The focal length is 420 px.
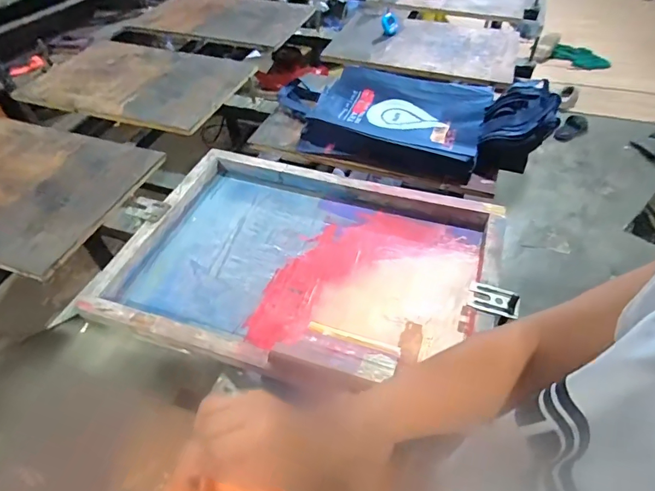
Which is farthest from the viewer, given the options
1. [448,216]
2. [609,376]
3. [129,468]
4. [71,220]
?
[71,220]

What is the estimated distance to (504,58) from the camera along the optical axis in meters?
1.41

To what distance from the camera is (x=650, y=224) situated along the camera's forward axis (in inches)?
62.64

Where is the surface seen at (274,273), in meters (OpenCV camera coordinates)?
(-0.097, 0.052, 0.778)

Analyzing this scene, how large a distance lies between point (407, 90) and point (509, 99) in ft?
0.86

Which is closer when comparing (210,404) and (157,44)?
(210,404)

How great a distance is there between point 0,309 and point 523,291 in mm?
2341

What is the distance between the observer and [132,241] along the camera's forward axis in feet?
2.66

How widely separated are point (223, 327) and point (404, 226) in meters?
0.39

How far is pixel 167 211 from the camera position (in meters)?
0.86

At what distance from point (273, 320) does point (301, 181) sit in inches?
13.52

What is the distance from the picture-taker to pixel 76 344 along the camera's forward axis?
4.371 feet

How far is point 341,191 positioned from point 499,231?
32.3cm

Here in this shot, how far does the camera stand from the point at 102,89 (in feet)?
4.22

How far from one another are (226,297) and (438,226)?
43.0 centimetres

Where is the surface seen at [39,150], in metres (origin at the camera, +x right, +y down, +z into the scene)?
(-0.720, -0.238, 1.074)

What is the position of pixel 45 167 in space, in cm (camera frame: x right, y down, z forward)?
(-66.0, -18.3, 100.7)

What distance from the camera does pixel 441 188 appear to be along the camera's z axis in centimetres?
95.2

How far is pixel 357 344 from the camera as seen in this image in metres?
0.65

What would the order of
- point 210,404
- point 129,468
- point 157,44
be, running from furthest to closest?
point 157,44 → point 129,468 → point 210,404

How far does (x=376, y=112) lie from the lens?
3.524 ft

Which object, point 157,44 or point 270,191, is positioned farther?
point 157,44

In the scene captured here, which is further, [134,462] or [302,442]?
[134,462]
